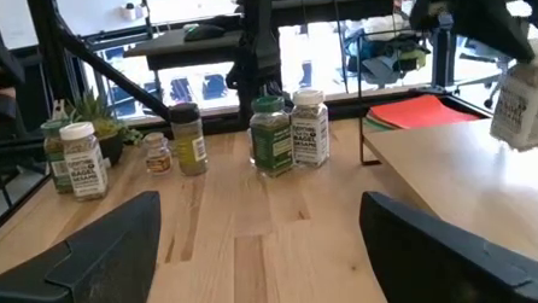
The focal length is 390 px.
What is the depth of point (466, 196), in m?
0.36
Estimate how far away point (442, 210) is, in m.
0.34
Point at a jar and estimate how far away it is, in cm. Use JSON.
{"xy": [82, 155], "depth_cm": 54.8}
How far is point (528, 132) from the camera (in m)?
0.39
